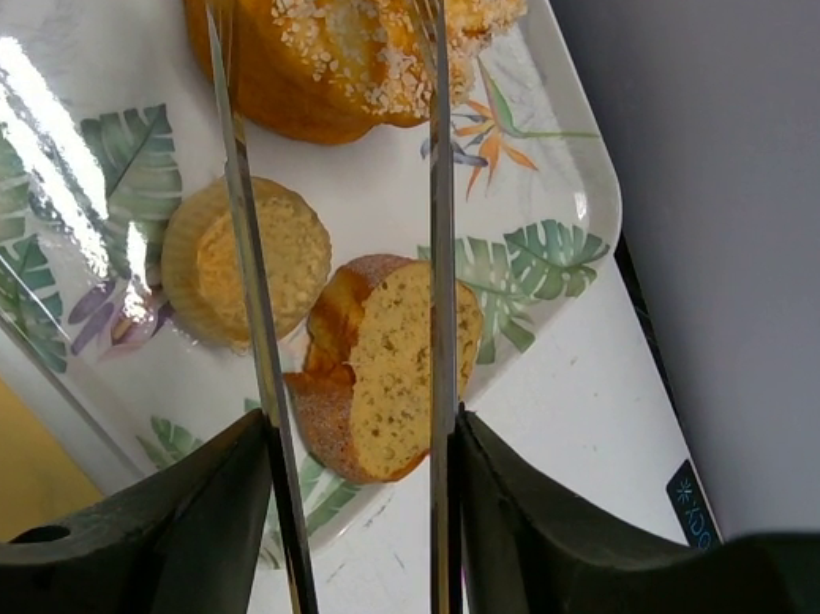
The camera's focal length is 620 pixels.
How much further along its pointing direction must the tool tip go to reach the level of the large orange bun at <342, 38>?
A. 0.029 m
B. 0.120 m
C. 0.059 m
B. 0.120 m
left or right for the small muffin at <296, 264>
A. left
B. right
A. left
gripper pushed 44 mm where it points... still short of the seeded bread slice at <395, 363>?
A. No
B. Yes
B. Yes
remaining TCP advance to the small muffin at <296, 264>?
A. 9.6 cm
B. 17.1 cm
A. 9.6 cm
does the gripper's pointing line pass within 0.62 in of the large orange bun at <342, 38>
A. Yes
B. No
B. No
